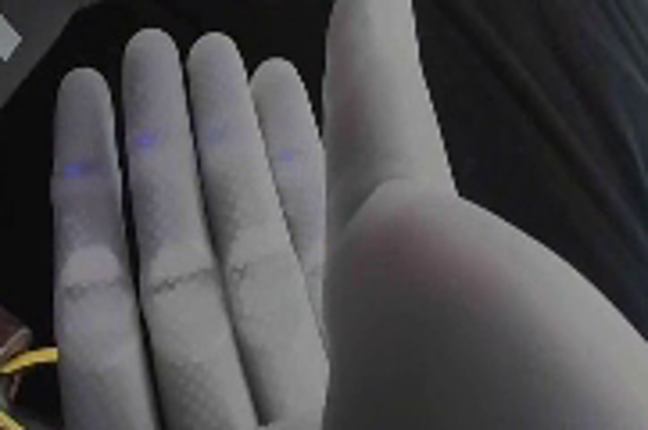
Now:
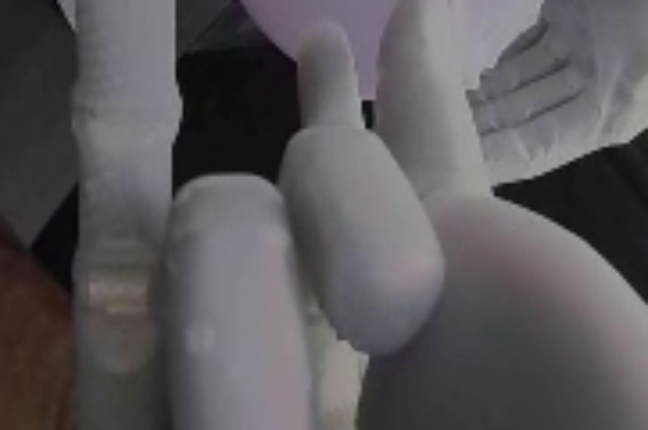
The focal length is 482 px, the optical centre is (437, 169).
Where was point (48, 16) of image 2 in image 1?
out of view
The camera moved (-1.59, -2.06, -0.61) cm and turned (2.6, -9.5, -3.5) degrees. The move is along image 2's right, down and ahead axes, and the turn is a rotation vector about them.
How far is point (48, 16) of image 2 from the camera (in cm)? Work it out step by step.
In image 1: out of view, so can't triangulate
Estimated depth ~ 16.2 cm
